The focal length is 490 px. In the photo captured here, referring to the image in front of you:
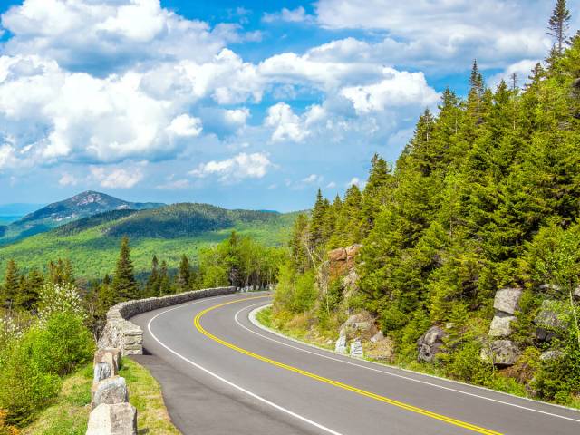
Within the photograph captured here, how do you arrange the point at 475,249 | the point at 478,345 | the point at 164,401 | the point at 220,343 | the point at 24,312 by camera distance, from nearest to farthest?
the point at 164,401, the point at 478,345, the point at 475,249, the point at 220,343, the point at 24,312

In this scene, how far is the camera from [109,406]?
995cm

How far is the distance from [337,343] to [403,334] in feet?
13.1

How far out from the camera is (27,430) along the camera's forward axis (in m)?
14.8

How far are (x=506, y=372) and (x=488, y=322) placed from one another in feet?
8.90

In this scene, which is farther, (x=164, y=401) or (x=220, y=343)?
(x=220, y=343)

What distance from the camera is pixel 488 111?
45.4m

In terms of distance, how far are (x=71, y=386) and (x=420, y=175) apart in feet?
74.1

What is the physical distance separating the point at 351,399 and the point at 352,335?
15.8 m

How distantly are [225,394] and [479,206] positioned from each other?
47.2 feet

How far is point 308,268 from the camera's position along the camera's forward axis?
54156mm

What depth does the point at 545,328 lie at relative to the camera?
17.7m

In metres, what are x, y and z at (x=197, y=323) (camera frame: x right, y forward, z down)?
(-7.27, 38.09, 8.27)

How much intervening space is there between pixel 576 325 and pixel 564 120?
17.7m

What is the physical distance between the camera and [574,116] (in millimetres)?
30016

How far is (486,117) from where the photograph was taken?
128ft

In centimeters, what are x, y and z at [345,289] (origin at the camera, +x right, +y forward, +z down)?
(444, 3878, 574)

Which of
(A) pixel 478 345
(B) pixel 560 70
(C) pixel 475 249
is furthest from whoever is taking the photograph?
(B) pixel 560 70

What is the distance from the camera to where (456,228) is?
1083 inches

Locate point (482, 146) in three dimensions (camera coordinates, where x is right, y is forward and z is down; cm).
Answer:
(1128, 2850, -417)

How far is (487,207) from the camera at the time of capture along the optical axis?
2281 cm

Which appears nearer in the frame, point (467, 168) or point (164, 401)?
point (164, 401)

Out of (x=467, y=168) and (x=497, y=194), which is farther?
(x=467, y=168)
